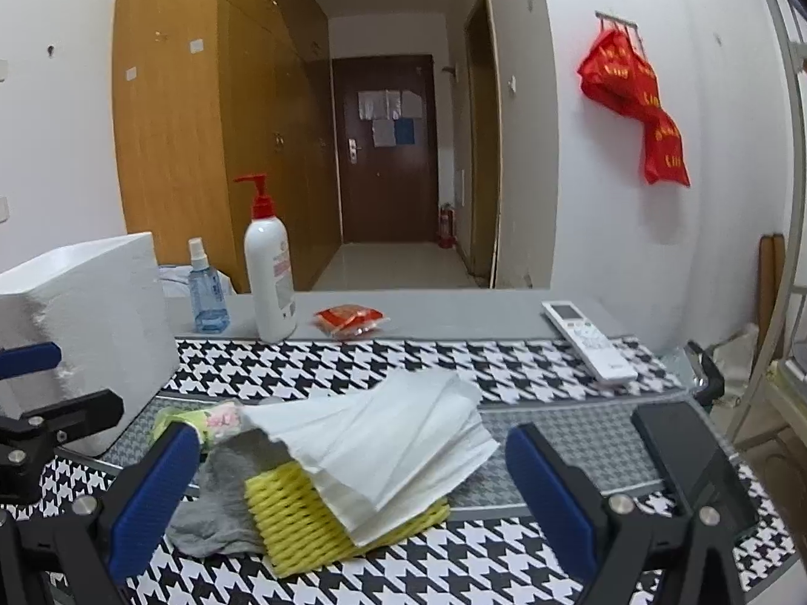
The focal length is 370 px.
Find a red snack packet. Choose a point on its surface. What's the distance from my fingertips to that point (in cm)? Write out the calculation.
Where the fingertips would meet: pixel (354, 420), depth ≈ 12.9 cm
Red snack packet: pixel (351, 318), depth ≈ 43.7 cm
Forward = object depth − fingertip depth = 43.7 − 12.9 = 30.8 cm
Right of the fingertips ≈ 0.0 cm
Down from the fingertips ≈ -3.6 cm
Total distance = √(forward² + right² + down²) = √(30.8² + 0.0² + (-3.6)²) = 31.0 cm
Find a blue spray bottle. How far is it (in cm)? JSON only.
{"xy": [206, 288], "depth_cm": 46.4}
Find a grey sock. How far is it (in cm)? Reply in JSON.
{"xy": [224, 506], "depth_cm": 19.8}
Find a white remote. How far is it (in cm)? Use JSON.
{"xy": [587, 340], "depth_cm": 35.7}
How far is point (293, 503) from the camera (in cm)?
18.5
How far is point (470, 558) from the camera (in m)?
0.179
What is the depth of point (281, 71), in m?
1.873
